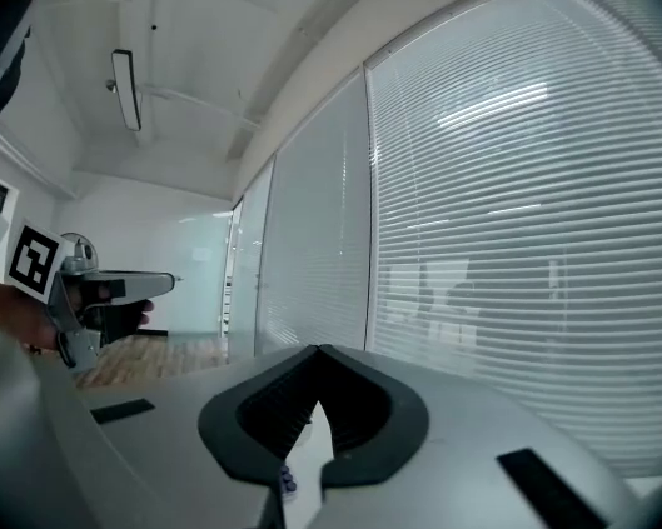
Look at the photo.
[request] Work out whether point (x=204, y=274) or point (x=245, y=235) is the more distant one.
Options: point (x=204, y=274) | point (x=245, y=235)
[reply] point (x=204, y=274)
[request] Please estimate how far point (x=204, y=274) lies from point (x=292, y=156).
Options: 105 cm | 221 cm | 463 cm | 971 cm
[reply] 221 cm
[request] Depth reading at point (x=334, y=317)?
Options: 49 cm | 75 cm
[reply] 75 cm
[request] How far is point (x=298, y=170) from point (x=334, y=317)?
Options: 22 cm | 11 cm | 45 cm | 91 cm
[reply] 91 cm
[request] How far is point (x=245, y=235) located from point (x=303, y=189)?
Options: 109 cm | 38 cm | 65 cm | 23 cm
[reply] 109 cm
